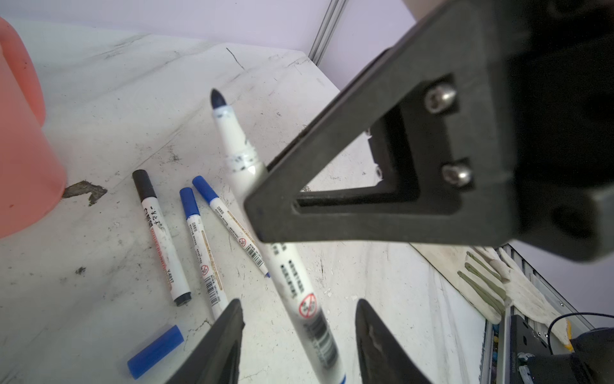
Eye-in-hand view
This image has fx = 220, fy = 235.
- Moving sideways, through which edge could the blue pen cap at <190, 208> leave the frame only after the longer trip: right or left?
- Right.
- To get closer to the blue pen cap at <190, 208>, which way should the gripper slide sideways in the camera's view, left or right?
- Left.
